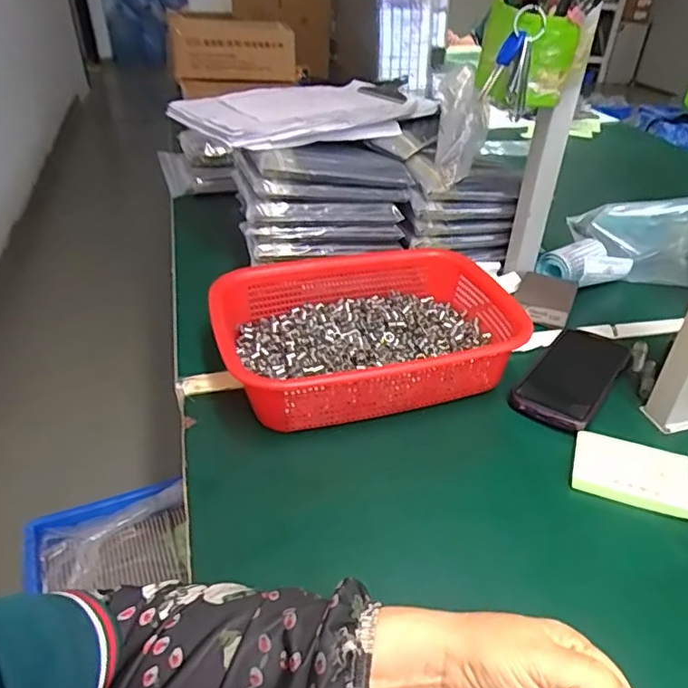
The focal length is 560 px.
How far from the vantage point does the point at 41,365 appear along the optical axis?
80.35 inches

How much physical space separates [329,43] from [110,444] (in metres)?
1.652

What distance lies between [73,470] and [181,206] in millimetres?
1367

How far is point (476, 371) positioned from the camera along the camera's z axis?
501mm

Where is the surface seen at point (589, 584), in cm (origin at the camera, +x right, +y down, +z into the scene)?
(18.2, 17.8, 38.8)

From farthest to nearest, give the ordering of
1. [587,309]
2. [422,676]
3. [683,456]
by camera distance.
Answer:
1. [587,309]
2. [683,456]
3. [422,676]

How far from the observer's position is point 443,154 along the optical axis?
0.689 m

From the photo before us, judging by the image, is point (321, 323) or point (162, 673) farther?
point (321, 323)

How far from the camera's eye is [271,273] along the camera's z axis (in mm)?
604

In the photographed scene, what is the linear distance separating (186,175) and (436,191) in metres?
0.590

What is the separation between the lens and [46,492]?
1.994 meters

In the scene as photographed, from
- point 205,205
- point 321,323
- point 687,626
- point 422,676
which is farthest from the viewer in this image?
point 205,205

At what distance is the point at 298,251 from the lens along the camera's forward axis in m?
0.693

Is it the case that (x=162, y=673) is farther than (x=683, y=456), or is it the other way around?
(x=683, y=456)

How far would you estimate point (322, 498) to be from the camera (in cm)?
43.3

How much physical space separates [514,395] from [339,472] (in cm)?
19.5

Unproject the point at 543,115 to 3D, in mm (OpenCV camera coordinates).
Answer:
(231, -262, 636)

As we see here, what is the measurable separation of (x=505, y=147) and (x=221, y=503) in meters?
1.329

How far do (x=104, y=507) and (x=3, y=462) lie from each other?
1013mm

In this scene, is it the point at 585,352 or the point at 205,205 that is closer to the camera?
the point at 585,352

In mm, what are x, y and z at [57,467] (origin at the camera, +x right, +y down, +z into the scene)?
(-977, 429, 1997)

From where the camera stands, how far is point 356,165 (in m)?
0.690

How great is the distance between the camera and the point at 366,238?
71.1 cm
